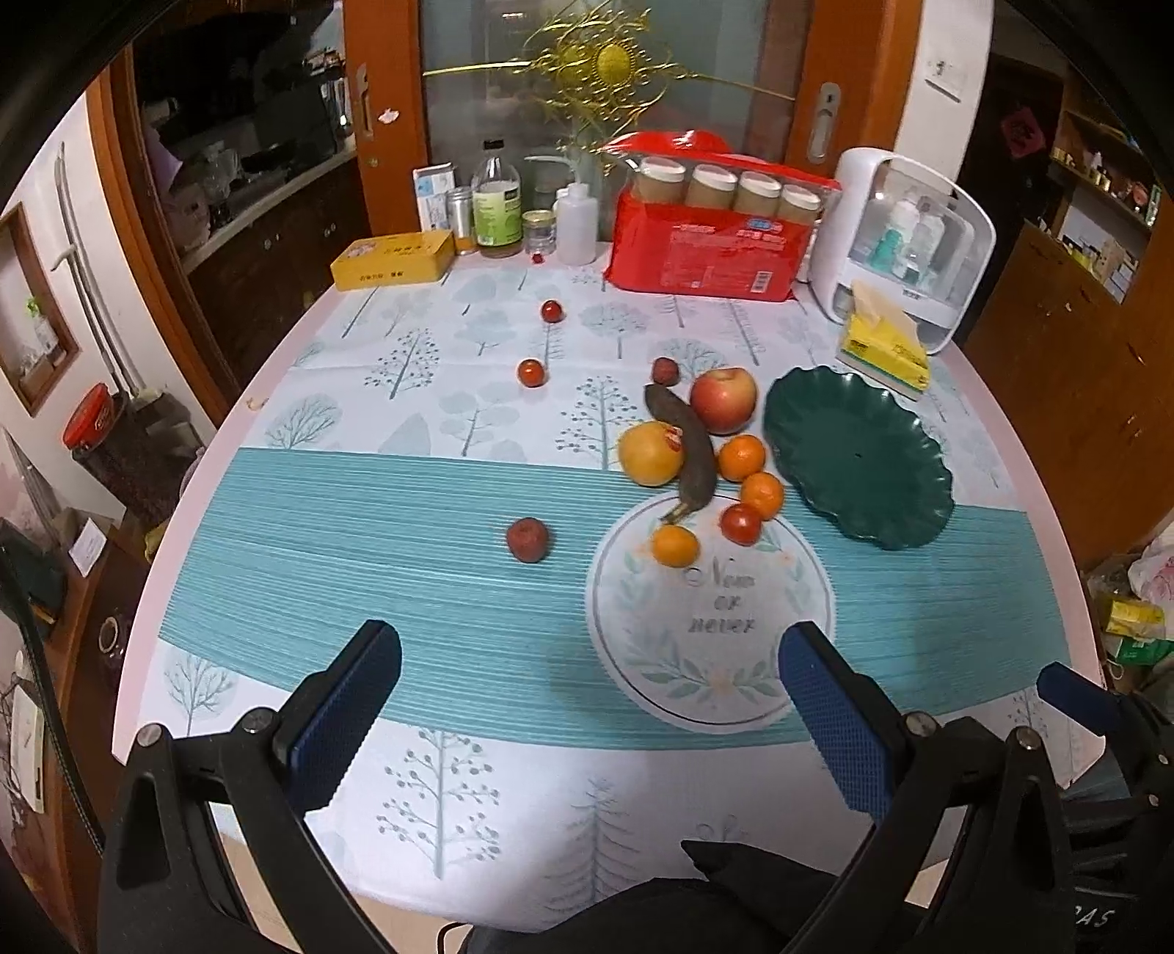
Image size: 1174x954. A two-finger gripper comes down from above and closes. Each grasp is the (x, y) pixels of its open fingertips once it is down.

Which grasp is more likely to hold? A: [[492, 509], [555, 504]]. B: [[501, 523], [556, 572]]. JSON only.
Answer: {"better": "B", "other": "misses"}

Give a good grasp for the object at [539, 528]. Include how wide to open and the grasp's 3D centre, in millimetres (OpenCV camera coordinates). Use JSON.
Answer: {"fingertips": [[495, 550], [561, 542]], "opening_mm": 51, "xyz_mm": [-44, 37, 344]}

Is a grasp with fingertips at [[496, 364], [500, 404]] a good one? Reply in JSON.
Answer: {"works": false, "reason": "misses"}

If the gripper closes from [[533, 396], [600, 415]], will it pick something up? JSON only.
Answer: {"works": false, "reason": "misses"}

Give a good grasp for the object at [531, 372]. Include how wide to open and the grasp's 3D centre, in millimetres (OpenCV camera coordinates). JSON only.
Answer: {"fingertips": [[500, 372], [563, 387]], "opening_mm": 71, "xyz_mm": [-56, -123, 455]}

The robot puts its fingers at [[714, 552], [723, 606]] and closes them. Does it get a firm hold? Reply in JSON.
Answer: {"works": false, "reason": "misses"}

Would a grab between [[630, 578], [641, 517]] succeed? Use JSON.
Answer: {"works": false, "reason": "misses"}

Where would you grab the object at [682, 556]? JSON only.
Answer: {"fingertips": [[636, 549], [707, 559]]}

